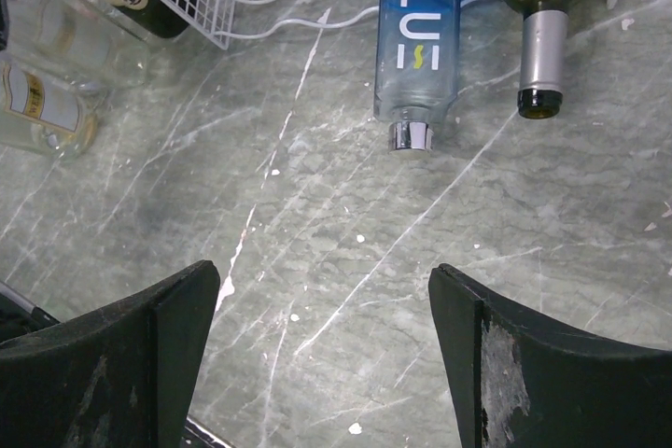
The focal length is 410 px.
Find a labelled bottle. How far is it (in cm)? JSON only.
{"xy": [417, 22], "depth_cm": 29.2}
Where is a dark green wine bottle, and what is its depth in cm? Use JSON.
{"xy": [544, 102], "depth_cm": 27.2}
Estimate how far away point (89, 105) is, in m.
0.52
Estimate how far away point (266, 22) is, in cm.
43.5
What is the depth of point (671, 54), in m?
0.29
